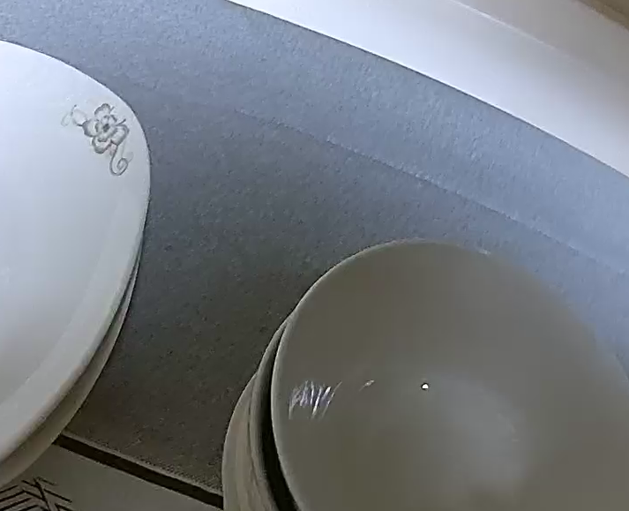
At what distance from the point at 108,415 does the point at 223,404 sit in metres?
0.051

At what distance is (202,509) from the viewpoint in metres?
0.249

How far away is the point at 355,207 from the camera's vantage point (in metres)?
0.372

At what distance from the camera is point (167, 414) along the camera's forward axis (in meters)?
0.273

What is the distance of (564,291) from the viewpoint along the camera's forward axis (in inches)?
14.72

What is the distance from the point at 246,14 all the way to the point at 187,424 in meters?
0.314

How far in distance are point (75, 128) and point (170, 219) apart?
79 millimetres

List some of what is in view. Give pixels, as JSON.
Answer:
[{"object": "bowls", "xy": [444, 444]}]

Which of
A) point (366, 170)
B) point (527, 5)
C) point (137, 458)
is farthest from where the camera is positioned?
point (527, 5)

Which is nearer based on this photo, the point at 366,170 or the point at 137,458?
the point at 137,458

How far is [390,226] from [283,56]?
5.99 inches

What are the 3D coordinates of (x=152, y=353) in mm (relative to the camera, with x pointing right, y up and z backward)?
(-73, -43, -289)

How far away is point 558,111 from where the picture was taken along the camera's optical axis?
498mm

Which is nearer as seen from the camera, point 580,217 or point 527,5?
point 580,217

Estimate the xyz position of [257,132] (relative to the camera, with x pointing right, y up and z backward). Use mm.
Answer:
(-33, 73, -390)

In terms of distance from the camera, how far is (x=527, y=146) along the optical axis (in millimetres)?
447

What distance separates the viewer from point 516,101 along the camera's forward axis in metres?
0.488

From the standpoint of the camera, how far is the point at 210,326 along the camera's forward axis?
304 millimetres
